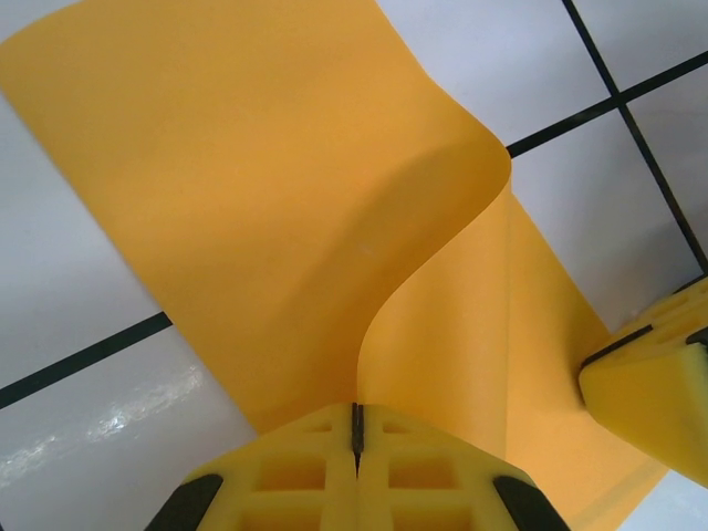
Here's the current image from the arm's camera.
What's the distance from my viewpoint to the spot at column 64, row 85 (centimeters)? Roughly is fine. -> About 10 cm.
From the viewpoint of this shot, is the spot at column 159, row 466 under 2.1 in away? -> no
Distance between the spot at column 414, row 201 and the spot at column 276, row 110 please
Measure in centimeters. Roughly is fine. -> Around 4 cm, point to point.
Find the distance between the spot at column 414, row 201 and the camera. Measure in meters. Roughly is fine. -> Roughly 0.12 m.
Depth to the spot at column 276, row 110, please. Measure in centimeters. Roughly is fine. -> Estimated at 12 cm.
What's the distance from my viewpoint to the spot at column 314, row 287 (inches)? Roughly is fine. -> It's about 4 in away.
